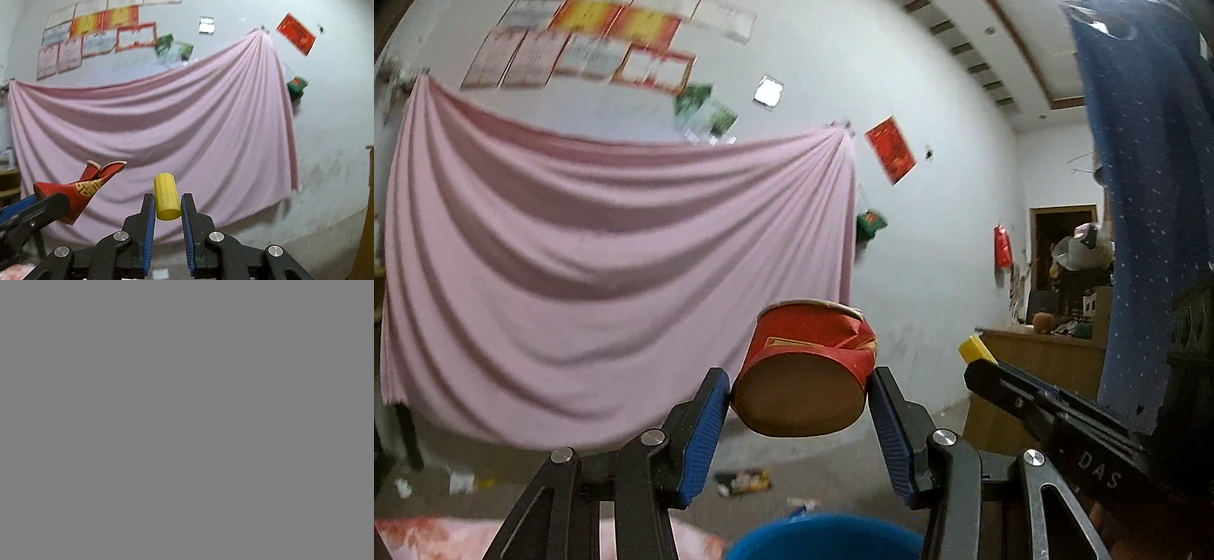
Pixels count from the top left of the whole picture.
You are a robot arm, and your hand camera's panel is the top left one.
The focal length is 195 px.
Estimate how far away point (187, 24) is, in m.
1.127
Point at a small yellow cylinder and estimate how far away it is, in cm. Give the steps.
Position in the image: (166, 200)
Edge pixels: (155, 198), (178, 195)
Apparent size = sqrt((178 - 155)^2 + (198 - 195)^2) = 23 px
Real size: about 1.4 cm
Depth = focal length * real size / apparent size = 195 * 1.4 / 23 = 11.9 cm
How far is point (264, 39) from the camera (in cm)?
104.7
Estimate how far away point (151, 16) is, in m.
1.139
